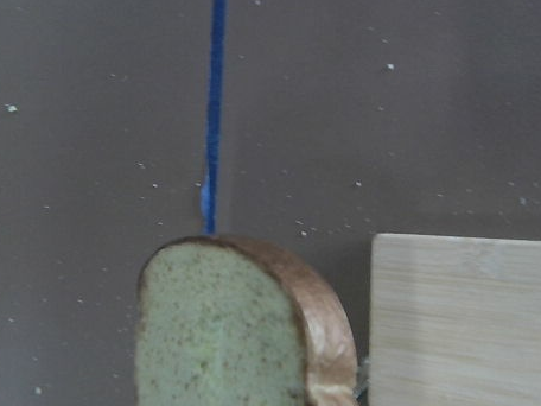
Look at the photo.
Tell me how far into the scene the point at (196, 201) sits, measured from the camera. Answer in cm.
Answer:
34.0 cm
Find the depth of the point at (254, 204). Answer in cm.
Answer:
32.1 cm
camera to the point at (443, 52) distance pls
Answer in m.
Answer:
0.272 m
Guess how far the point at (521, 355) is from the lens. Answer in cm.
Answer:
23.6 cm
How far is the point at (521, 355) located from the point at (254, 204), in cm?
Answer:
15.8 cm
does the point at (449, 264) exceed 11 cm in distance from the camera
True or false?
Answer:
true
